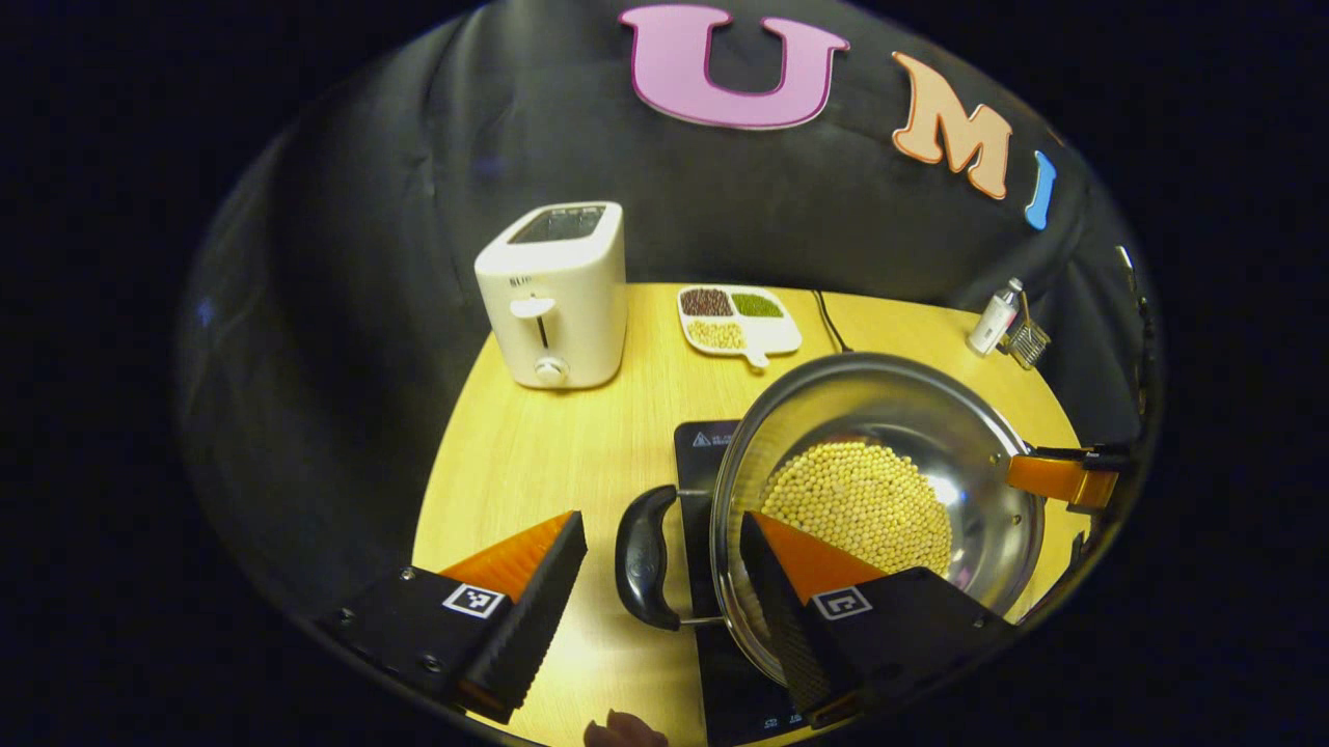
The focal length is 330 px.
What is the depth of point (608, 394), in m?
0.32
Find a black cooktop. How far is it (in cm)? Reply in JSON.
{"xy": [698, 446], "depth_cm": 23.4}
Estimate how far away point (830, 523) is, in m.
0.18
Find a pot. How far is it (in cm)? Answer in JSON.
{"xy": [883, 498], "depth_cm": 19.1}
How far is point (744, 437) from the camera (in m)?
0.16
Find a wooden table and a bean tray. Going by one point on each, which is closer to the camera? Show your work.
Wooden table: pixel (540, 457), depth ≈ 26.0 cm
Bean tray: pixel (737, 320), depth ≈ 41.6 cm
Depths: 26.0 < 41.6
Answer: wooden table
